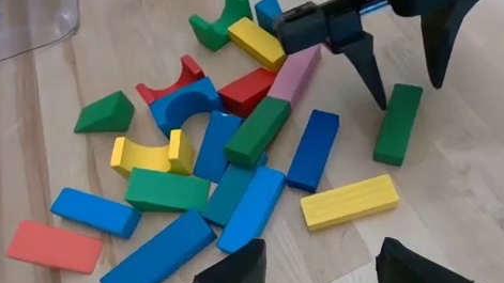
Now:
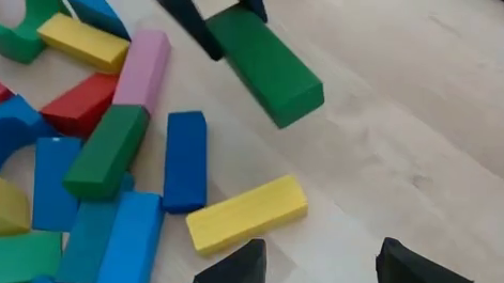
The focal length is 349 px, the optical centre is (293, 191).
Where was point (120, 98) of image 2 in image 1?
[273, 93]
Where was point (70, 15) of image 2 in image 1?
[252, 20]
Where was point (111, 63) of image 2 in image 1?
[273, 63]
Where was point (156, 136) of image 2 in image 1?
[292, 128]
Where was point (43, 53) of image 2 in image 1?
[226, 45]
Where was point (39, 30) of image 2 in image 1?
[229, 28]
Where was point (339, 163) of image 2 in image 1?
[435, 188]
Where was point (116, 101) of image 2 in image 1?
[270, 94]
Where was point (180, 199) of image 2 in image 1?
[298, 179]
